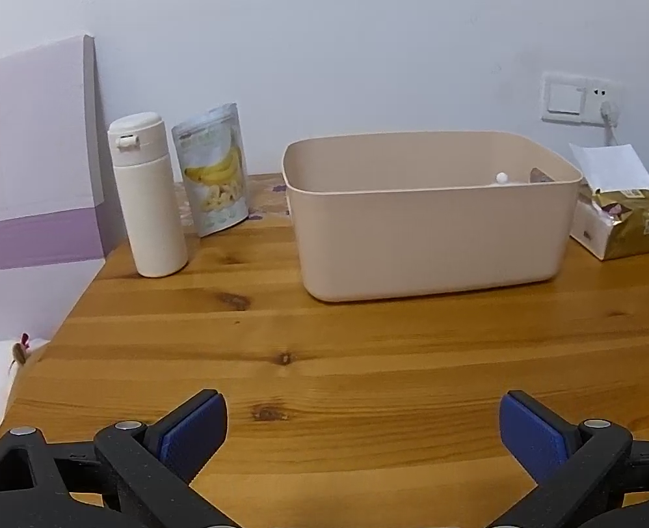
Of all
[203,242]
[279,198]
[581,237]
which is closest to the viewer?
[581,237]

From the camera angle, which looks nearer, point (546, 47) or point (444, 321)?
point (444, 321)

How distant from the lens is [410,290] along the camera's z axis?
453 mm

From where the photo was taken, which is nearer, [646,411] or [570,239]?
[646,411]

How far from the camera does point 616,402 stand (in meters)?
0.317

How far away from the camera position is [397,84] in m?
0.770

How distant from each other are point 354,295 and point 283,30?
49.9 centimetres

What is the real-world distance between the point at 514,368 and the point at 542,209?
0.152 m

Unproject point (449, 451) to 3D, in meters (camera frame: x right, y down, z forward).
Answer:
(0.082, 0.126, 0.302)

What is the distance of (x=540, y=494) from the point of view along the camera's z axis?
6.7cm

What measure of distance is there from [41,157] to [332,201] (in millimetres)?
604

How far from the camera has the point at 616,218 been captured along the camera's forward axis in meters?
0.484

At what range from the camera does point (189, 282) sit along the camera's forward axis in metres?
0.524

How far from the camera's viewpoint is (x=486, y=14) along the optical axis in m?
0.709

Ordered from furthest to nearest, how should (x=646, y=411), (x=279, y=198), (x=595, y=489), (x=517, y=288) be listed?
(x=279, y=198) → (x=517, y=288) → (x=646, y=411) → (x=595, y=489)

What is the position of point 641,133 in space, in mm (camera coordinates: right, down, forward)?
(630, -270, 800)

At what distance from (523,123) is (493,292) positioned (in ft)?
1.558

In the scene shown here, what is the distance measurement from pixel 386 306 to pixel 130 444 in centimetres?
38.2

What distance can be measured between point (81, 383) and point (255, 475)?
19.3cm

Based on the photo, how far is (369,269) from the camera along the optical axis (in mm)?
438

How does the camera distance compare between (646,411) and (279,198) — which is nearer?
(646,411)

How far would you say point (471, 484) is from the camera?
10.82 inches

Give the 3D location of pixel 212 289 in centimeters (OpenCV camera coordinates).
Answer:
(-12.0, 2.6, 50.9)
